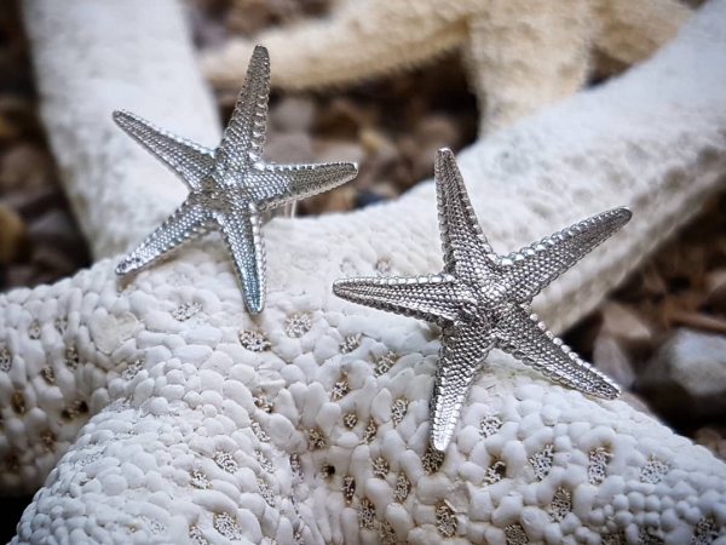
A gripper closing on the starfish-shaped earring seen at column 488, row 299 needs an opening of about 21 mm.
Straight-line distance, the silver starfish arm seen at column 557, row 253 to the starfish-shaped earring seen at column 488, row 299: 6 mm.
